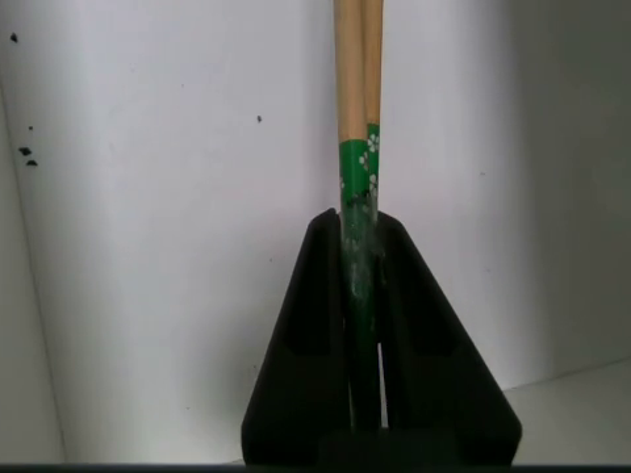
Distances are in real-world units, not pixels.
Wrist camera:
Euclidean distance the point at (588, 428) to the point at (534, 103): 0.162 metres
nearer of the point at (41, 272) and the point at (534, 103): The point at (41, 272)
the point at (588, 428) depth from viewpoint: 0.189 metres
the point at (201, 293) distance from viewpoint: 0.197 metres
